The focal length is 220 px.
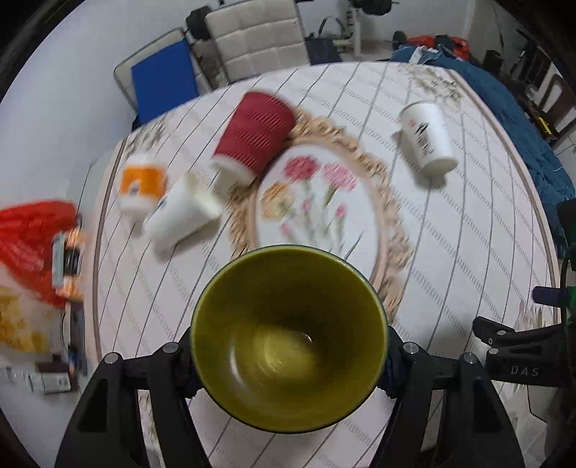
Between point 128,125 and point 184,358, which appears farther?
point 128,125

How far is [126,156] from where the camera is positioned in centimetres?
37.3

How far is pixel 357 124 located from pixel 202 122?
0.275 m

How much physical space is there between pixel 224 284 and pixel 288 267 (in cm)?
2.7

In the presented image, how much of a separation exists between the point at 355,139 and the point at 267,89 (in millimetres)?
209

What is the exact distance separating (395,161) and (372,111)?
0.106m

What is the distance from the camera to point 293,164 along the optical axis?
11.21 inches

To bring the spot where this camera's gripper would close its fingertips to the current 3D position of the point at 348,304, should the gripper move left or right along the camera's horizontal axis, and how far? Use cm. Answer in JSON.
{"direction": "right", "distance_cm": 2.6}

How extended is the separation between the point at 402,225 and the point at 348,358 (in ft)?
0.651

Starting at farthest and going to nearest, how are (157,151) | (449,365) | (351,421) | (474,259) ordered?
(157,151) > (474,259) > (351,421) > (449,365)

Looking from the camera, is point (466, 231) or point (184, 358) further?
point (466, 231)

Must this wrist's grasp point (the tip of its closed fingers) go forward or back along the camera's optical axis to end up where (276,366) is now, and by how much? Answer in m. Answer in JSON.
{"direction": "back", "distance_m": 0.019}

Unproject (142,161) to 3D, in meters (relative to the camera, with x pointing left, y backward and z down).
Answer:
(0.216, -0.255, -0.123)

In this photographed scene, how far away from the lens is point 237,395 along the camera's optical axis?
7.4 centimetres

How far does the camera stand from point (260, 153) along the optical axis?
24.8cm

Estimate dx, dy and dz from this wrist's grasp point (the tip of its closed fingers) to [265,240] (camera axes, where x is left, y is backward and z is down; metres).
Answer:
(0.028, -0.130, -0.040)

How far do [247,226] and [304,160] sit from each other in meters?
0.117

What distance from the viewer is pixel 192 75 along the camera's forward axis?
642mm

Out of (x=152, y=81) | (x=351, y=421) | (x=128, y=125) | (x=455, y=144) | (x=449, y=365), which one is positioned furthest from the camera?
(x=128, y=125)

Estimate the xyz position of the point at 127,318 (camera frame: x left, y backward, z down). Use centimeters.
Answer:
(25.3, -26.5, 11.5)

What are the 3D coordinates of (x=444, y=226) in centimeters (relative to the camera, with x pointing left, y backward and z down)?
(-19.5, -23.0, -2.3)

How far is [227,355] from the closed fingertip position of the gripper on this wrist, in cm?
5.3

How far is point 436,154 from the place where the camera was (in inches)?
8.11

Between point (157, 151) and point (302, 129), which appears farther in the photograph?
point (157, 151)

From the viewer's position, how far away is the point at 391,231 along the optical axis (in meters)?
0.240

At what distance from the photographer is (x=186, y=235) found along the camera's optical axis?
258 millimetres

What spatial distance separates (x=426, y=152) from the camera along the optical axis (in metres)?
0.217
